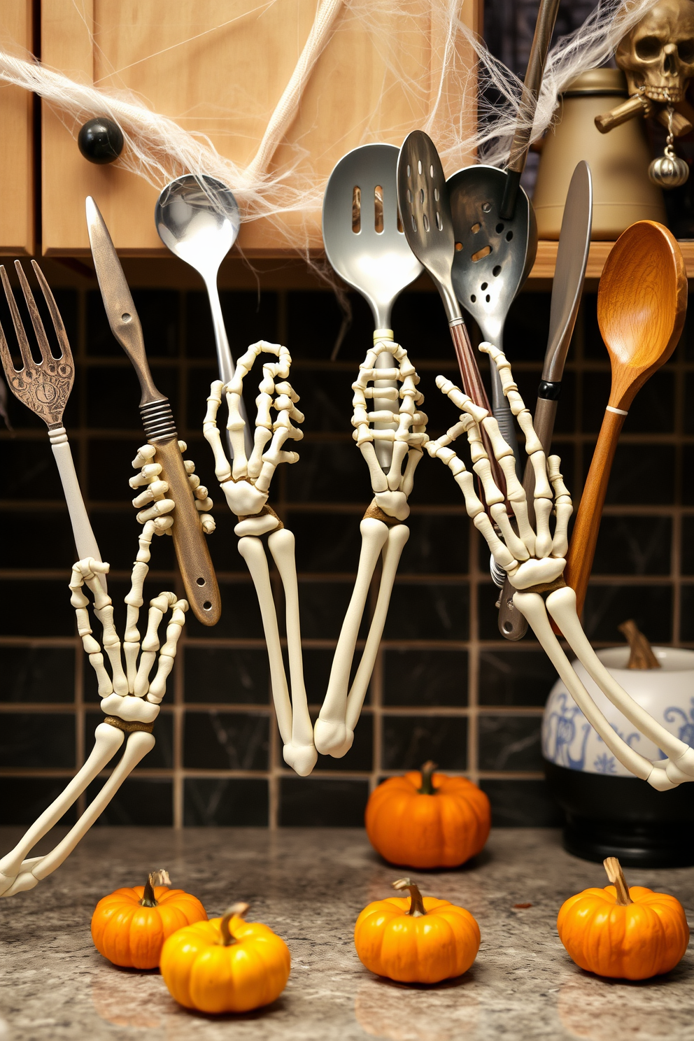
the stainless steel ladle depth (cm)	93.9
the yellow mini pumpkin @ (224,964) aperture needed (cm)	8.2
distance camera to the yellow mini pumpkin @ (224,964) (cm)	86.6
